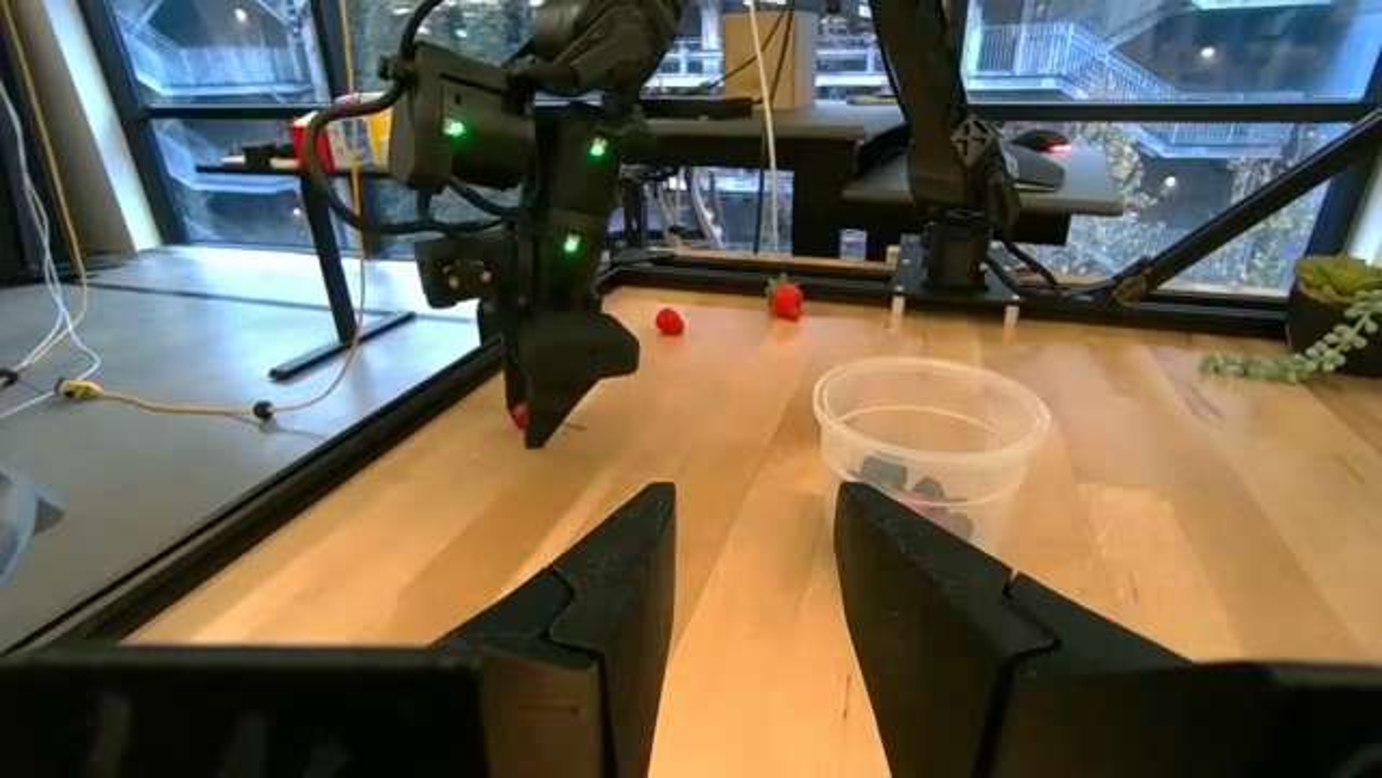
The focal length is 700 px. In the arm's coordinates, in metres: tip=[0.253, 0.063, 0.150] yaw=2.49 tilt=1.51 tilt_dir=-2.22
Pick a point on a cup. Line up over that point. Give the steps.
Cup: pixel (931, 433)
Spot straight below the gripper: below the image
Error right in the image ≈ 0.117 m
Error up in the image ≈ 0.252 m
Image right, in the arm's axes = (cos(yaw), sin(yaw)) = (cos(2.49), sin(2.49)) = (-0.795, 0.606)
Image up, in the arm's axes = (-sin(yaw), cos(yaw)) = (-0.606, -0.795)
Move = error right * image right + error up * image up = 0.117 * (-0.795, 0.606) + 0.252 * (-0.606, -0.795) = (-0.246, -0.129) m
Goal = tip + move = (0.253, 0.063) + (-0.246, -0.129) = (0.007, -0.066) m
Distance to move = sqrt((-0.246)^2 + (-0.129)^2) = 0.278 m
Lined up before the move (within 0.02 m)? 0.278 >= 0.02, so no
